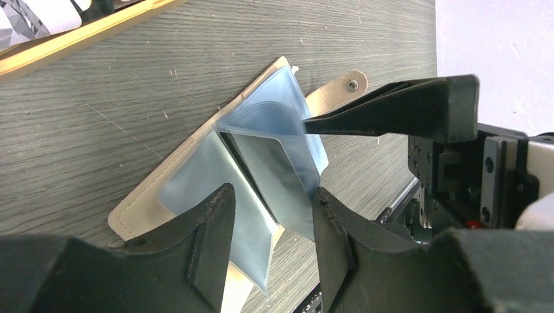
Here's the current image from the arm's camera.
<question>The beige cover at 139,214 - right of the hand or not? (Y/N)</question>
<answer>N</answer>
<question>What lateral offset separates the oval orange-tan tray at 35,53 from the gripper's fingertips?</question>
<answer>left by 5.8 centimeters</answer>
